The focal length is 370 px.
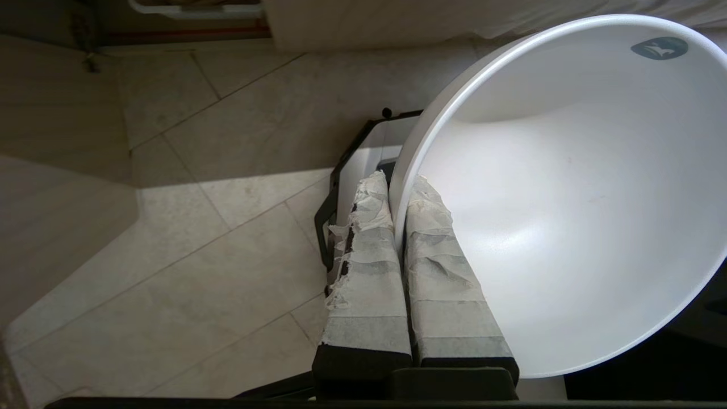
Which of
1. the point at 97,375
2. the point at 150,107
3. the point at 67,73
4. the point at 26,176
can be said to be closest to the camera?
the point at 26,176

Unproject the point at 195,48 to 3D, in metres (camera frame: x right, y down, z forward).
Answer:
(-0.399, -0.384, 0.874)

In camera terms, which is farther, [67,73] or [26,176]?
[67,73]

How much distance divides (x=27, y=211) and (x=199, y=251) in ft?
1.74

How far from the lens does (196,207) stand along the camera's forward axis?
1.05 m

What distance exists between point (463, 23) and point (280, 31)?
33.9 centimetres

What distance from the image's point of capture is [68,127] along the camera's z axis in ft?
2.29

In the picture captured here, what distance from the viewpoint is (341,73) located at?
1031 mm

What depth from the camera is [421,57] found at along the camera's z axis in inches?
41.69

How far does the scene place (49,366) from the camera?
3.652 feet

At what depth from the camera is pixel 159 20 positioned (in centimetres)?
83.0

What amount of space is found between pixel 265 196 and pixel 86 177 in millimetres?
437

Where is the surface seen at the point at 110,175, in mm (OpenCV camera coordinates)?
(-584, -78, 847)

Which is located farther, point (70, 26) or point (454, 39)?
point (454, 39)

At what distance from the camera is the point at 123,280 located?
1.08m

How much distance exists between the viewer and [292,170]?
107.8 cm

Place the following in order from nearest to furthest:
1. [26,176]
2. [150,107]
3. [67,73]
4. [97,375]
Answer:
[26,176], [67,73], [150,107], [97,375]

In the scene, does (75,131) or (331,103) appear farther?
(331,103)

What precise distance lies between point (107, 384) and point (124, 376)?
60mm

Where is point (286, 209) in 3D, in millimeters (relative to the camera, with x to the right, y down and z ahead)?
(-230, 2, 1109)

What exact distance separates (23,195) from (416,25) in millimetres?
713

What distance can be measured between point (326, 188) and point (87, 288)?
753mm

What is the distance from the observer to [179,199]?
1039 mm
